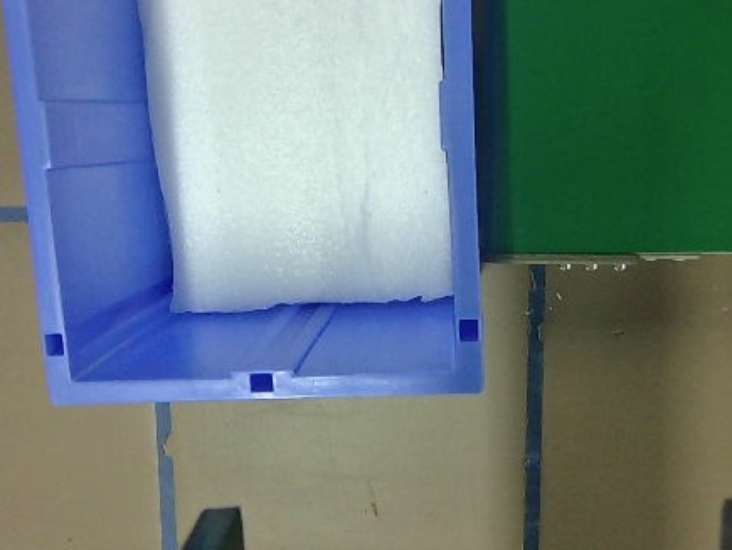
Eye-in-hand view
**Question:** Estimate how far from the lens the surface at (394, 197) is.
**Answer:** 43.9 cm

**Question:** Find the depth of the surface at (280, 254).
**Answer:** 45.3 cm

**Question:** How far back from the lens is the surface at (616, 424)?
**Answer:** 48.6 cm

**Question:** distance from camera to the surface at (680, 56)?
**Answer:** 37.7 cm

